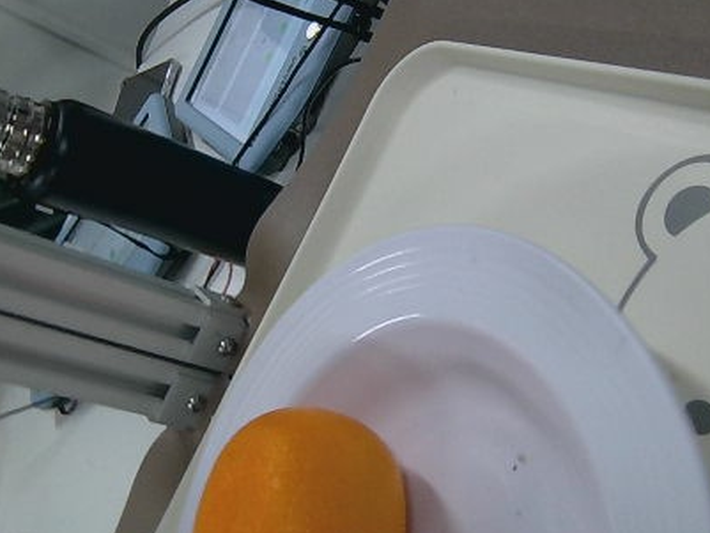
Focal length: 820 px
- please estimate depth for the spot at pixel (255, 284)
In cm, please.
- 41.3 centimetres.
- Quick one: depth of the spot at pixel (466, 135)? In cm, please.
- 33.3 centimetres.
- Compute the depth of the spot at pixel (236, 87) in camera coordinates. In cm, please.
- 73.7 centimetres.
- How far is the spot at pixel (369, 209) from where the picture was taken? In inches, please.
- 14.5 inches.
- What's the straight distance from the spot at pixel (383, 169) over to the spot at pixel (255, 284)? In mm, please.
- 93 millimetres.
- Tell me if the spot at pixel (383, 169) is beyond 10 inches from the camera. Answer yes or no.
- Yes.
